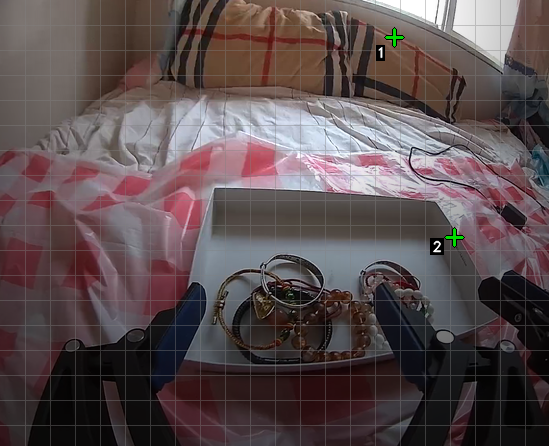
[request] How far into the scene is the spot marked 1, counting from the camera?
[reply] 67.0 cm
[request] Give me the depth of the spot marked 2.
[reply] 24.2 cm
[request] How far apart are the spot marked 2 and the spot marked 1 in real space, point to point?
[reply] 89.0 cm
